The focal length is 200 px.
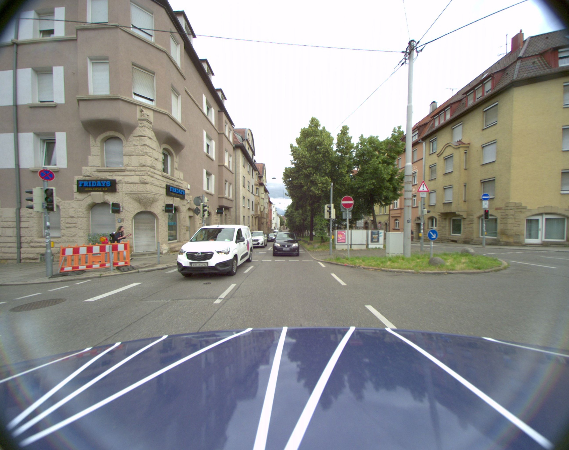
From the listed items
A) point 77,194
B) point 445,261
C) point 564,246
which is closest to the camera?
point 445,261

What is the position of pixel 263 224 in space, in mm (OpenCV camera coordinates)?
(-6184, -935, 56966)

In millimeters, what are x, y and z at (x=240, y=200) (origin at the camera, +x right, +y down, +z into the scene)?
(-6651, -4016, 29643)

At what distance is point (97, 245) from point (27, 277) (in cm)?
244

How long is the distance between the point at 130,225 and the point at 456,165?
2794 centimetres

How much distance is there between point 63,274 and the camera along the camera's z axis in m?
7.22

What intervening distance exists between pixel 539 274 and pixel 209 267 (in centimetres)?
1104

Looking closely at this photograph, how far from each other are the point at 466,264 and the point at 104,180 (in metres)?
17.1

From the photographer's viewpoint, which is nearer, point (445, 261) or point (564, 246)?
point (445, 261)

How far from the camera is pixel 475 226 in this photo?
19202mm

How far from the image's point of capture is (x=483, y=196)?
54.0ft

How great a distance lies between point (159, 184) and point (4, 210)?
775 cm

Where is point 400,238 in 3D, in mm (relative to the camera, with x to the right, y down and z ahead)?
(5440, 556, 9482)

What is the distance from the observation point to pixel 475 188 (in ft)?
62.8

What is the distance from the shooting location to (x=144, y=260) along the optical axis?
1021 centimetres

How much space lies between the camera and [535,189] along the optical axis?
15568mm

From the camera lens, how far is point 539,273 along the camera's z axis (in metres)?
6.97

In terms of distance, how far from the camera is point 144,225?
419 inches

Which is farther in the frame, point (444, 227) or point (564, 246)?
point (444, 227)

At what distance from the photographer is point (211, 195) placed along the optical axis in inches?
715

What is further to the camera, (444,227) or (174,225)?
(444,227)

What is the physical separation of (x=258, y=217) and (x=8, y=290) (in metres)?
40.6

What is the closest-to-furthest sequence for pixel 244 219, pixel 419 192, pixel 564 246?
pixel 419 192, pixel 564 246, pixel 244 219
